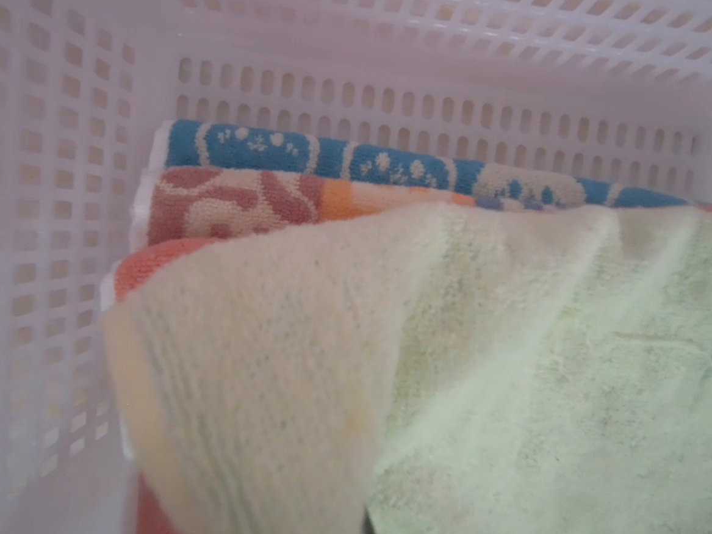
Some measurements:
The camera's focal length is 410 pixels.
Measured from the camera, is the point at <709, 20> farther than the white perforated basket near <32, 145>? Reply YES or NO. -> YES.
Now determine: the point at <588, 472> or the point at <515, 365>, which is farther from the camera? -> Out of the point at <588, 472> and the point at <515, 365>, the one further from the camera is the point at <588, 472>.
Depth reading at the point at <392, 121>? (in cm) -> The depth of the point at <392, 121> is 19.4 centimeters.
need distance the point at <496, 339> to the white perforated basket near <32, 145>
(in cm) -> The straight-line distance between the point at <496, 339> and the white perforated basket near <32, 145> is 14.6 centimeters.
